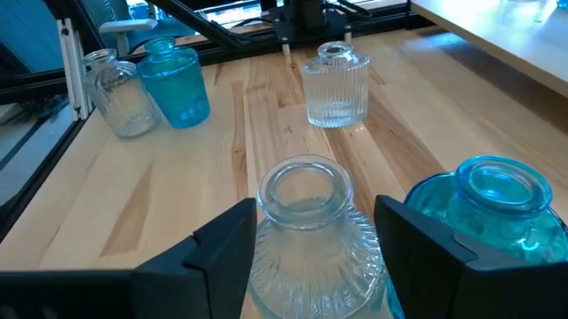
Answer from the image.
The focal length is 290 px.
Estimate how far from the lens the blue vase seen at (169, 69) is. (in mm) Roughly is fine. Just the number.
311
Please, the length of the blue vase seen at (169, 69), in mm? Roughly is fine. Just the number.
105
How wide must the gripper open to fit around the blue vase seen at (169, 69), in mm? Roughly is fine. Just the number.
63
